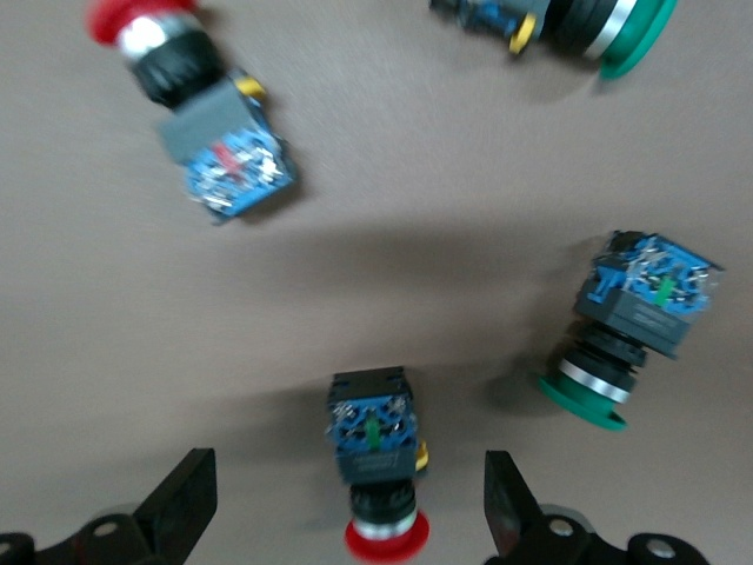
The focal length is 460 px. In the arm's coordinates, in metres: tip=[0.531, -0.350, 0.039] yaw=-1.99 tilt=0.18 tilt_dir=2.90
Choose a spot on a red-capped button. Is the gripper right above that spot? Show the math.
Red-capped button: pixel (378, 453)
Where the gripper would land: (353, 423)
Error right in the image: about 0.010 m
Error up in the image: about -0.013 m
Image right, in the arm's axes = (cos(yaw), sin(yaw)) = (cos(-1.99), sin(-1.99)) = (-0.407, -0.913)
Image up, in the arm's axes = (-sin(yaw), cos(yaw)) = (0.913, -0.407)
Move = error right * image right + error up * image up = 0.010 * (-0.407, -0.913) + (-0.013) * (0.913, -0.407) = (-0.016, -0.004) m
Target = tip + move = (0.531, -0.350) + (-0.016, -0.004) = (0.515, -0.354) m
Distance to move = sqrt((-0.016)^2 + (-0.004)^2) = 0.016 m
Lined up (within 0.02 m)? 0.016 < 0.02, so yes
